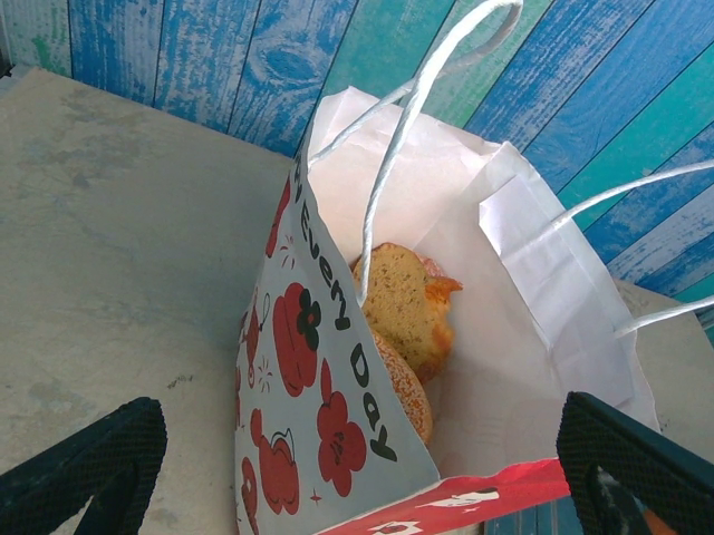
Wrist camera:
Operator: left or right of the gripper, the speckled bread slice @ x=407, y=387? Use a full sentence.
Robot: In this image, the speckled bread slice @ x=407, y=387 sits on the gripper's right.
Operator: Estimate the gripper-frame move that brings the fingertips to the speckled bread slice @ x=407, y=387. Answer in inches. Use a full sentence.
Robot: The gripper should go 1.1 in to the right, 4.6 in down and 5.5 in forward.
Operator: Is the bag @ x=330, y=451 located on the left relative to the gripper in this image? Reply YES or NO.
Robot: YES
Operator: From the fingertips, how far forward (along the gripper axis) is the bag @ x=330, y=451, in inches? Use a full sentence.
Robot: Along the tool axis, the bag @ x=330, y=451 sits beyond the tool tip by 2.2 in.
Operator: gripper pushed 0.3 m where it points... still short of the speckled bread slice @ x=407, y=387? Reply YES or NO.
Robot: NO
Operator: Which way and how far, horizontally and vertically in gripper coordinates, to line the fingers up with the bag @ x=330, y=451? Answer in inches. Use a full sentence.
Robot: The gripper should go 0.5 in to the left and 3.1 in down.
